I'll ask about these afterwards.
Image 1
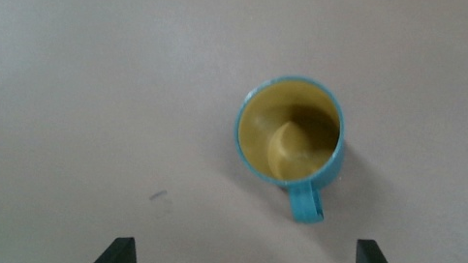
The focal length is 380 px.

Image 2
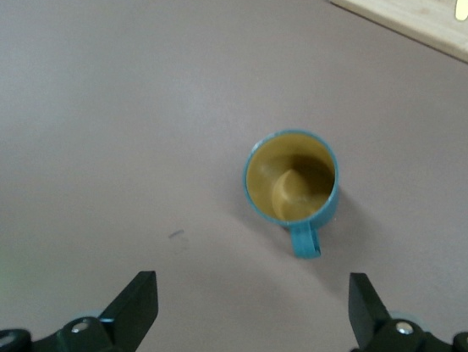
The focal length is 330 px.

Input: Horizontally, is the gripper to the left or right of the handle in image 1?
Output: left
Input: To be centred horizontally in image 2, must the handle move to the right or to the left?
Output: left
